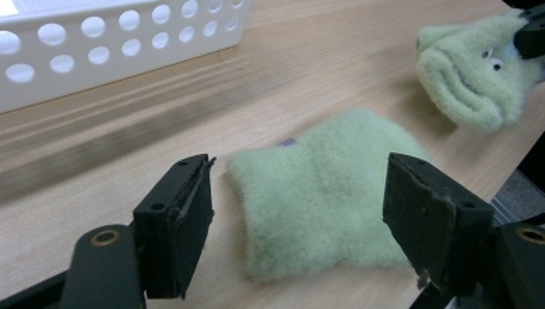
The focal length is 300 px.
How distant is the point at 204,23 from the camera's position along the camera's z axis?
16.0 centimetres

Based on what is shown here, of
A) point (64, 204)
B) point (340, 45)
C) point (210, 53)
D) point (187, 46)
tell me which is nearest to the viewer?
point (64, 204)

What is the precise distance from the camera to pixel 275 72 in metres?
0.199

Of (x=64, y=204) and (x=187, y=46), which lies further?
(x=187, y=46)

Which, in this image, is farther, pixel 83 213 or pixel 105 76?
pixel 105 76

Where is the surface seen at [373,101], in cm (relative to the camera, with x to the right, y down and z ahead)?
(7.2, -3.8, 21.5)

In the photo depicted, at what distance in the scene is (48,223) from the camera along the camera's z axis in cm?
11.5

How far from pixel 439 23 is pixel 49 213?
0.374 metres

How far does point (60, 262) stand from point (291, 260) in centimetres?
8.6

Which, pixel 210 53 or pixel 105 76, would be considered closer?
pixel 105 76

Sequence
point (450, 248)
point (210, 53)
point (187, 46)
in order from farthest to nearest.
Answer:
point (210, 53) → point (187, 46) → point (450, 248)

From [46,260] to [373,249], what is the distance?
0.125 m

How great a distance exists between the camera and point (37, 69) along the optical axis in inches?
4.77

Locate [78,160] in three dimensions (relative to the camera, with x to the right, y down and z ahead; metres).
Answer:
(-0.083, 0.002, 0.130)

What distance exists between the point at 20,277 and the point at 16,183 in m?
0.036

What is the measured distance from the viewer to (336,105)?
7.88 inches

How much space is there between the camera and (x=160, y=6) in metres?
0.133

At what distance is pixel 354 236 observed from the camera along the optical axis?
13.2cm

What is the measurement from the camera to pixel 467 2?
1.257ft

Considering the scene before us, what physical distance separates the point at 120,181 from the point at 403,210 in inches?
4.42

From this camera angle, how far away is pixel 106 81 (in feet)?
0.493

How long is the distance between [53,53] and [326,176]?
125 millimetres

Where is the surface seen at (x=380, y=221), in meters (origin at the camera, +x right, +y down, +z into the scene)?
(0.046, 0.028, 0.127)
